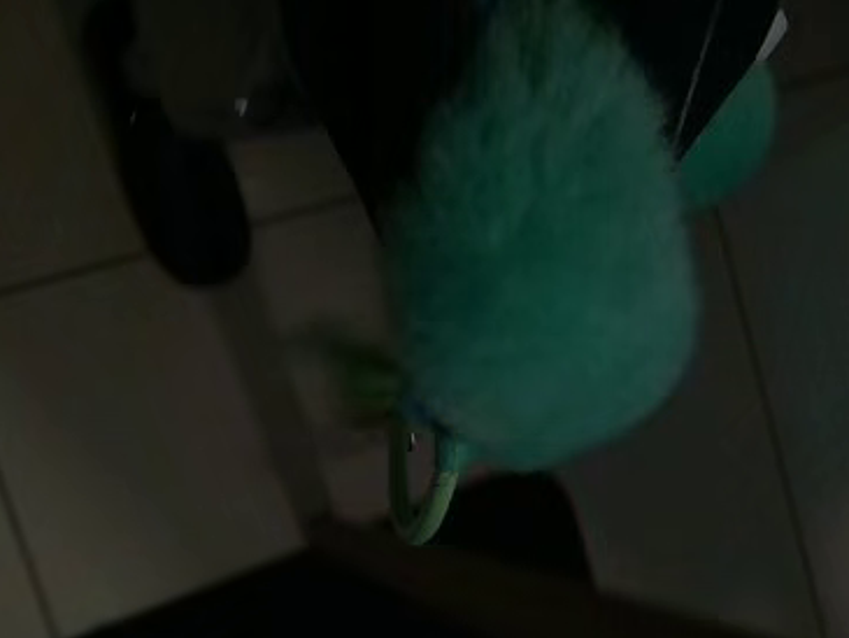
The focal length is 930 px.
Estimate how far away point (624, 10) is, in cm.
6.8
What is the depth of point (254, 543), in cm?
63.7
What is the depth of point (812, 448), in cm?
80.5
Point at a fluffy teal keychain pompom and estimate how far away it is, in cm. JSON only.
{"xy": [543, 278], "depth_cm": 7.4}
